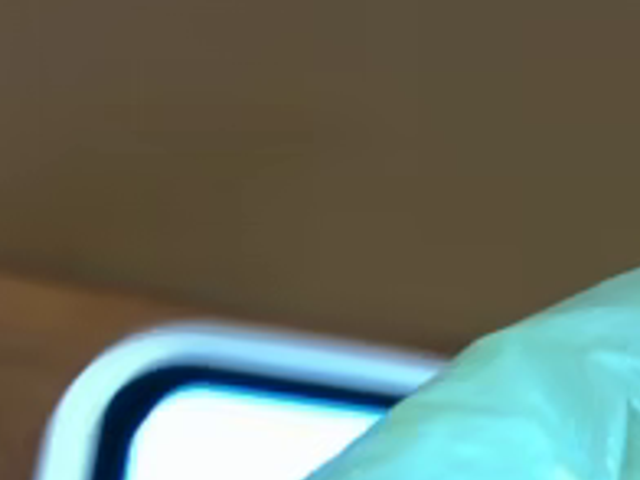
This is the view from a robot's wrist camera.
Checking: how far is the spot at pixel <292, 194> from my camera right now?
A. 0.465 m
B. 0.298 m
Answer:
B.
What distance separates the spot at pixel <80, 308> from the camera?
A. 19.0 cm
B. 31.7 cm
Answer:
B.
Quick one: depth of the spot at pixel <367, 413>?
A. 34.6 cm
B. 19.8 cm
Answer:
B.
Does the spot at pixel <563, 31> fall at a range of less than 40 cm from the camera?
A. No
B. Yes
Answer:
B.
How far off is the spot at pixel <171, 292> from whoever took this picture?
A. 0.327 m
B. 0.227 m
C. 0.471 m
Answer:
A.
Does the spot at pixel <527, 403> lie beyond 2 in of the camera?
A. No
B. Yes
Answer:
B.
